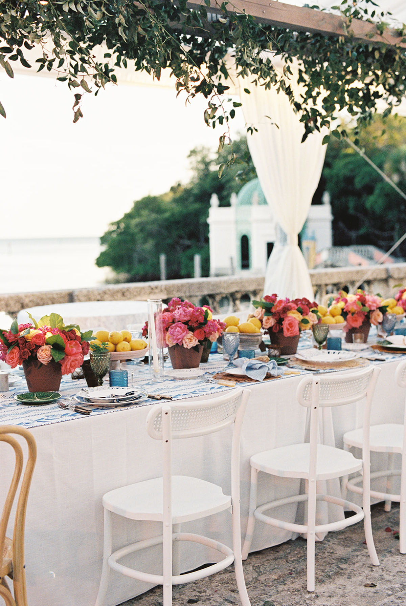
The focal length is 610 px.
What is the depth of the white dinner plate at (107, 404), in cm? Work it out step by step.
Opposite edges: (76, 405), (146, 398)
Actual size ≈ 24.5 cm
Size in the image = √((146 − 76)² + (405 − 398)²) = 70 px
Distance from the camera = focal length × actual size ÷ size in the image = 610 × 24.5 ÷ 70 = 213.5 cm
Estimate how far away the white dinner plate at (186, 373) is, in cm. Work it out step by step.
Opposite edges: (164, 375), (204, 373)
Actual size ≈ 17.0 cm
Size in the image = √((204 − 164)² + (375 − 373)²) = 40 px
Distance from the camera = focal length × actual size ÷ size in the image = 610 × 17.0 ÷ 40 = 259.2 cm
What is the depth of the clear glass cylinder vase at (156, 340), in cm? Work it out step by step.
Opposite edges: (154, 299), (157, 381)
Actual size ≈ 34.4 cm
Size in the image = √((157 − 154)² + (381 − 299)²) = 82 px
Distance from the camera = focal length × actual size ÷ size in the image = 610 × 34.4 ÷ 82 = 255.9 cm
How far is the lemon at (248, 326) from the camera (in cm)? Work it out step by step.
Opposite edges: (237, 327), (261, 327)
Actual size ≈ 11.1 cm
Size in the image = 261 − 237 = 24 px
Distance from the camera = focal length × actual size ÷ size in the image = 610 × 11.1 ÷ 24 = 282.1 cm
